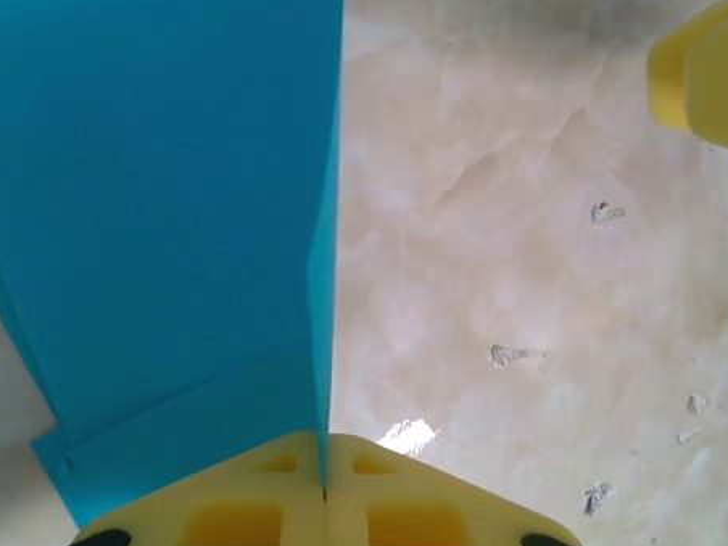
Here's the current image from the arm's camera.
<question>What's the distance from my viewpoint to the surface at [211, 384]? Answer in cm.</question>
<answer>12.7 cm</answer>
<question>Let me know the depth of the surface at [118, 397]. Answer in cm.</question>
<answer>11.7 cm</answer>
<question>Guess how far the surface at [140, 471] is from the lens. Answer in cm.</question>
<answer>12.0 cm</answer>
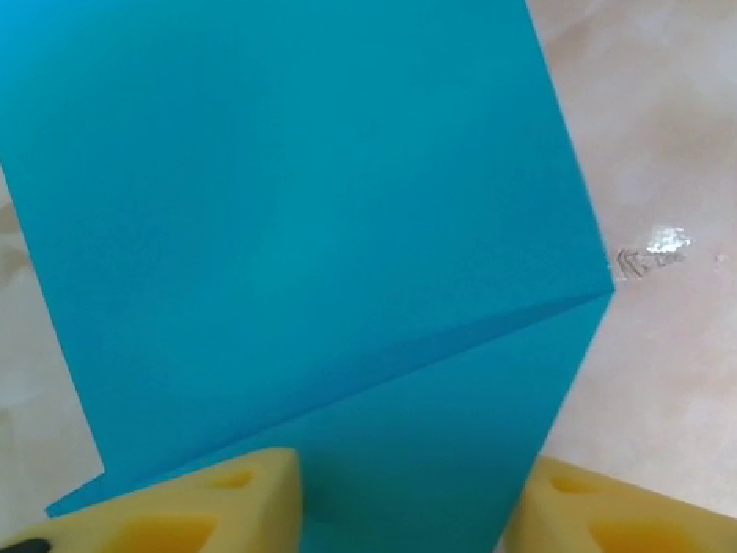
<question>What's the distance from my viewpoint to the surface at [308, 129]? Answer in cm.</question>
<answer>12.4 cm</answer>
<question>Let me know the depth of the surface at [541, 384]. Answer in cm.</question>
<answer>9.9 cm</answer>
<question>Guess how far the surface at [530, 354] is from the lens. Answer in cm.</question>
<answer>10.3 cm</answer>
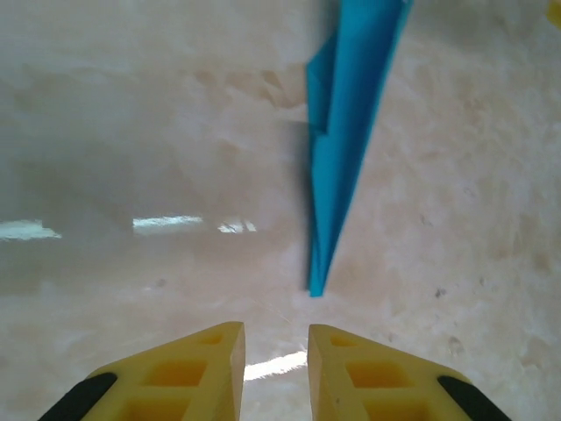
<question>What's the distance from my viewpoint to the surface at [42, 305]? Answer in cm.</question>
<answer>13.8 cm</answer>
<question>Let me know the depth of the surface at [328, 116]. Answer in cm.</question>
<answer>20.0 cm</answer>
<question>Guess how far the surface at [408, 27] is from the lens. Answer in cm.</question>
<answer>23.6 cm</answer>
